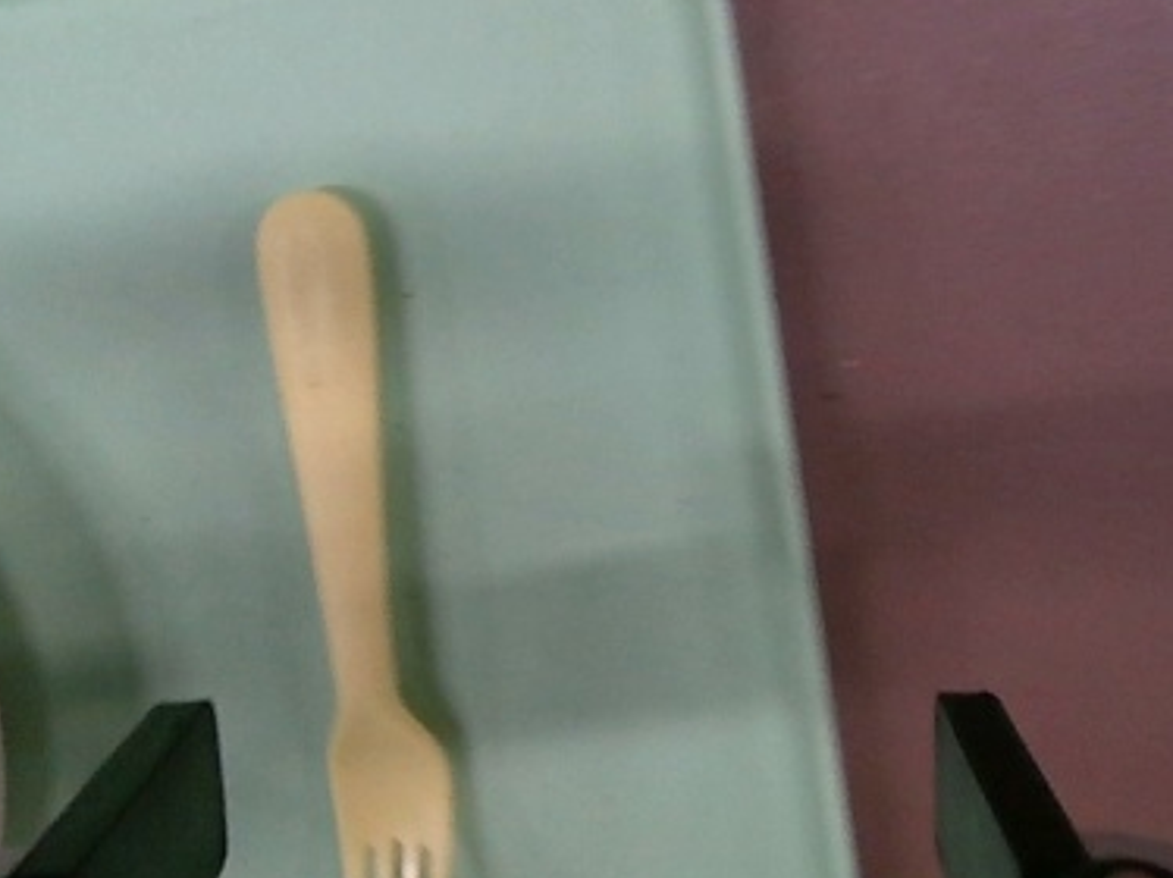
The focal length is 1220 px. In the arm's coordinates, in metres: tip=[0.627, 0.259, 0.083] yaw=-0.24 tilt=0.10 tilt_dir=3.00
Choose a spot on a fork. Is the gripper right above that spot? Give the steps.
Fork: pixel (390, 769)
Going straight down, the gripper lands at: (642, 522)
Error right in the picture ≈ -0.055 m
Error up in the picture ≈ -0.054 m
Picture right, in the arm's axes = (cos(yaw), sin(yaw)) = (cos(-0.24), sin(-0.24)) = (0.971, -0.238)
Picture up, in the arm's axes = (-sin(yaw), cos(yaw)) = (0.238, 0.971)
Move = error right * picture right + error up * picture up = -0.055 * (0.971, -0.238) + (-0.054) * (0.238, 0.971) = (-0.066, -0.039) m
Target = tip + move = (0.627, 0.259) + (-0.066, -0.039) = (0.561, 0.220) m
Distance to move = sqrt((-0.066)^2 + (-0.039)^2) = 0.077 m
Lined up (within 0.02 m)? 0.077 >= 0.02, so no
